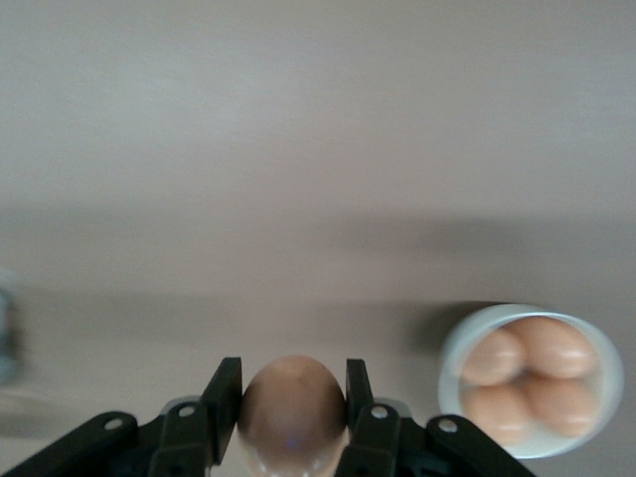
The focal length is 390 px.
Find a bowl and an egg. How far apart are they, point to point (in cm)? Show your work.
Bowl: at (603, 382), depth ≈ 28.8 cm
Egg: at (498, 358), depth ≈ 27.5 cm
Difference in the image plane ≈ 8.9 cm
Depth difference = 28.8 − 27.5 = 1.3 cm
Distance = √(difference in the image plane² + depth difference²) = √(8.9² + 1.3²) = 9.0 cm
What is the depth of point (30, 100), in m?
0.300
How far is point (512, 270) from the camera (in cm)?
30.9
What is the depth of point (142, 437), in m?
0.110
